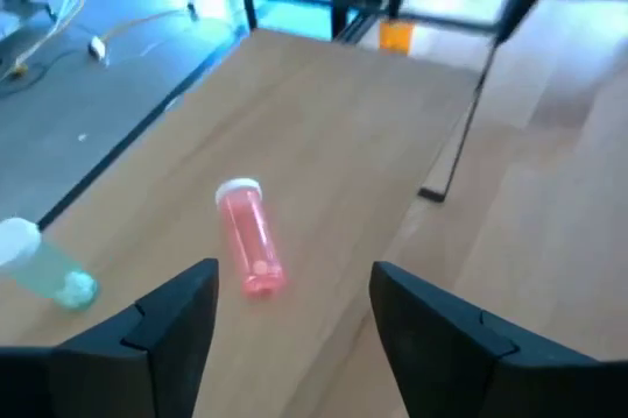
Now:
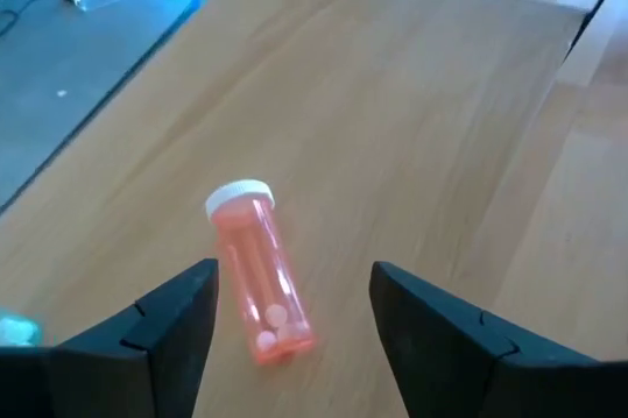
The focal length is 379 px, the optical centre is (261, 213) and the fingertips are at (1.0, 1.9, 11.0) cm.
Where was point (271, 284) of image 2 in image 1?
[258, 247]
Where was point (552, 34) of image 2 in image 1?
[461, 88]
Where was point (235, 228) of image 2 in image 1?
[234, 209]
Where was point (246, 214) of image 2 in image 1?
[242, 200]
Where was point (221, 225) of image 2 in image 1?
[225, 206]
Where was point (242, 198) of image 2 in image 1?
[239, 189]
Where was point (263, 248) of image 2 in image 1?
[253, 223]
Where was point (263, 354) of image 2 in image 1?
[251, 290]
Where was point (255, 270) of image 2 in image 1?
[248, 238]
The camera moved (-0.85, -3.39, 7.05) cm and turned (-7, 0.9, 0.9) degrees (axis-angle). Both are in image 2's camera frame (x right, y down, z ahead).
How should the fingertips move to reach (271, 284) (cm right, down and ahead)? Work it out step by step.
Same point in image 1: (258, 247)
Lens distortion: small
With the camera's turn undone = (258, 247) rotated by (7, -0.9, -0.9) degrees = (252, 201)
Disparity in y = 201 - 284 = -83 px
Pixels from centre = 201 - 213 = -12 px
Depth = (focal length * move down - pixels from centre * move ahead) / disparity = (379 * (-3.39) - (-12) * 7.05) / (-83) = (-1284.81 - (-84.6)) / (-83) = -1200.21 / (-83) = 14.5 cm
Right of the camera = (x - centre x) * depth / focal length = (271 - 261) * 14.5 / 379 = 0.4 cm
Down from the camera = (y - centre y) * depth / focal length = (284 - 213) * 14.5 / 379 = 2.7 cm
From the fingertips = (right, down, depth) - fingertips = (0.4, 2.7, 14.5) - (1.0, 1.9, 11.0) = (-0.6, 0.8, 3.5) cm
Would the fingertips close on that exact spot? no
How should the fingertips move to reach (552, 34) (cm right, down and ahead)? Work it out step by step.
Same point in image 1: (461, 88)
Lens distortion: small
With the camera's turn undone = (461, 88) rotated by (7, -0.9, -0.9) degrees = (461, 32)
Disparity in x = 461 - 552 = -91 px
Pixels from centre = 461 - 261 = 200 px
Depth = (focal length * move right - pixels from centre * move ahead) / disparity = (379 * (-0.85) - 200 * 7.05) / (-91) = (-322.15 - 1410) / (-91) = -1732.15 / (-91) = 19.0 cm
Right of the camera ~ 14.8 cm
Down from the camera ~ -9.1 cm
From the fingertips = (right, down, depth) - fingertips = (14.8, -9.1, 19.0) - (1.0, 1.9, 11.0) = (13.8, -11.0, 8.0) cm
Would the fingertips close on that exact spot? no
